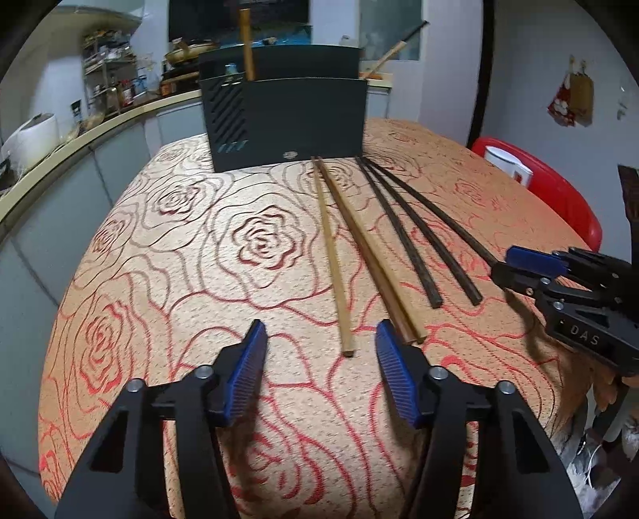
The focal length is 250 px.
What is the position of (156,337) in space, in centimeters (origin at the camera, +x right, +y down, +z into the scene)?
(-9.8, 4.4, 12.1)

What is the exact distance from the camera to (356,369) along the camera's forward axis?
0.115 metres

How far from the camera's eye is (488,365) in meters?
0.109

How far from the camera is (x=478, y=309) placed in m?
0.139

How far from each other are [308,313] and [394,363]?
0.201 feet

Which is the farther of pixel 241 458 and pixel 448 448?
pixel 241 458

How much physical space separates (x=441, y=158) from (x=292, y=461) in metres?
0.439

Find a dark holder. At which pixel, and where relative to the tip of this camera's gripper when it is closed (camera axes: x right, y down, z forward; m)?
(286, 120), offset (-0.040, -0.212, 0.133)

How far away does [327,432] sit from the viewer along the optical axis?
0.091m

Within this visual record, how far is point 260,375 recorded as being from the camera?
0.111 m

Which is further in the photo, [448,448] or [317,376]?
[317,376]

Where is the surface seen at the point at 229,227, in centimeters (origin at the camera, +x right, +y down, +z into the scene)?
(-7.6, -3.2, 19.8)

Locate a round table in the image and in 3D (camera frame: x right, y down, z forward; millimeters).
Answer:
[168, 256], at (-121, -7, 172)

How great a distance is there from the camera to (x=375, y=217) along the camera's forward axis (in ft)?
0.688

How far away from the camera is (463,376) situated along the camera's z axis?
4.21 inches

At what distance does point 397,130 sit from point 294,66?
30.8 centimetres

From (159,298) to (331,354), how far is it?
0.393 ft

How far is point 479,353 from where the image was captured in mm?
116

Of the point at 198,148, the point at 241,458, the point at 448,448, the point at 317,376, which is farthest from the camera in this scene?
the point at 198,148
